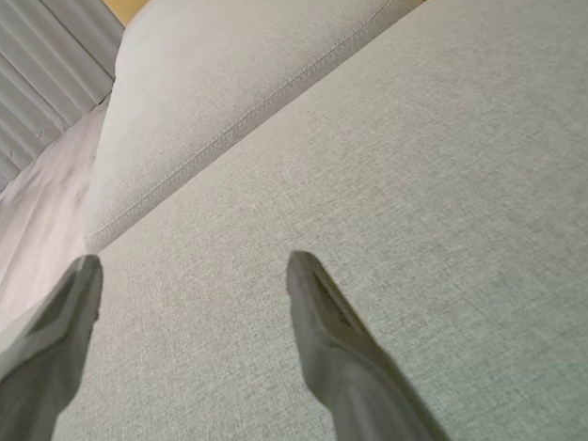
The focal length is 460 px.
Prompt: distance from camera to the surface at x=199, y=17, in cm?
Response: 108.2 cm.

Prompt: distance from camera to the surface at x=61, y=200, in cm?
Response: 213.8 cm.

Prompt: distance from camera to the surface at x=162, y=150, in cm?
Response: 61.6 cm.

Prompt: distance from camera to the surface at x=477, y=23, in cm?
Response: 33.9 cm.

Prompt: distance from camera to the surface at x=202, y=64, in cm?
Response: 74.0 cm.

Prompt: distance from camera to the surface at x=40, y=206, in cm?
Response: 229.8 cm.

